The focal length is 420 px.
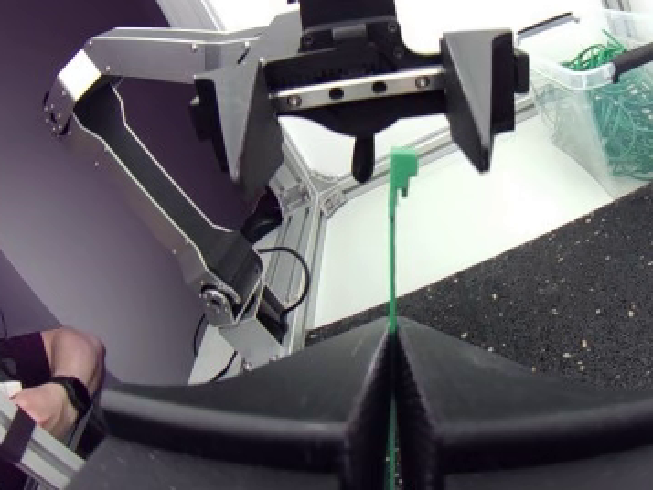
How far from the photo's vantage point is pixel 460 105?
0.480ft

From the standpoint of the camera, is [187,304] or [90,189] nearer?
[90,189]

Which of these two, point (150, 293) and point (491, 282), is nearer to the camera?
point (491, 282)

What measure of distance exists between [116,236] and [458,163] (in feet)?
5.149

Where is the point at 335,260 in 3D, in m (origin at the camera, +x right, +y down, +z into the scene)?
(0.014, 0.024, 0.656)

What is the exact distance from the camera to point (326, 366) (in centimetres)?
6.9

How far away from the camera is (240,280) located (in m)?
0.454

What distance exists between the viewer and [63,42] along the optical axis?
62.09 inches

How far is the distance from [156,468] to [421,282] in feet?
1.573

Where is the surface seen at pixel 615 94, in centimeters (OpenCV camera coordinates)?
(29.2, -15.5, 33.1)

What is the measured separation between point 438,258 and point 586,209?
0.650 feet

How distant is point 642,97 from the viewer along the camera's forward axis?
12.86 inches

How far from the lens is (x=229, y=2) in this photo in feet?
2.162

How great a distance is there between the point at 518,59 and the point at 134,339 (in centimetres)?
176.2

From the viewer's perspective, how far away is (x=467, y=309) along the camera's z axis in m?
0.405

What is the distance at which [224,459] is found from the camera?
4.1 centimetres

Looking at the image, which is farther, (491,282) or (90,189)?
(90,189)
